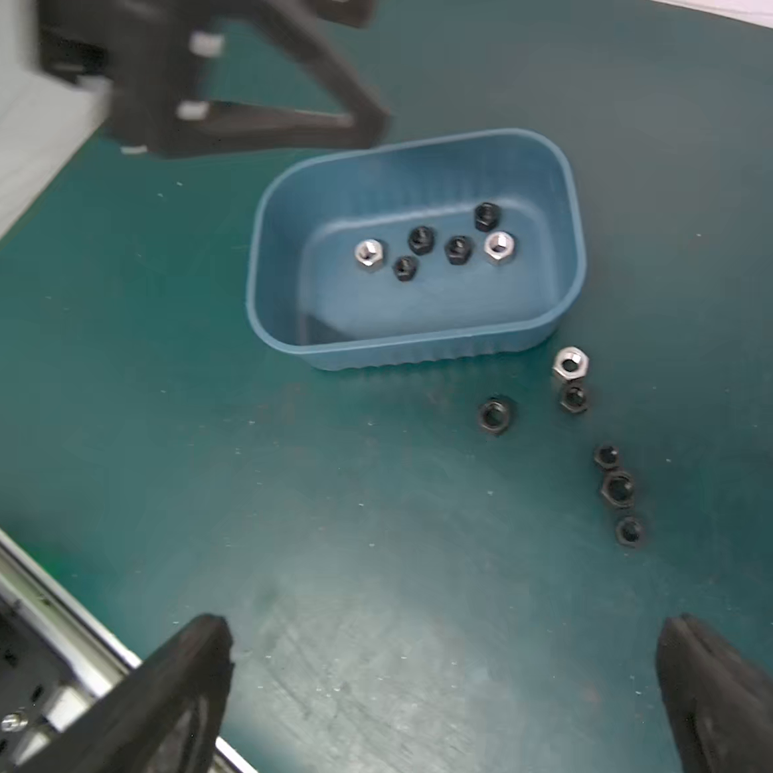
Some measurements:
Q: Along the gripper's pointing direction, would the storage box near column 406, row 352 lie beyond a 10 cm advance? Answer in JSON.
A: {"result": true}
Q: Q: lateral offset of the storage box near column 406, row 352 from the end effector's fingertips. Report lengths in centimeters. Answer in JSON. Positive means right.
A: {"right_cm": -2.2}
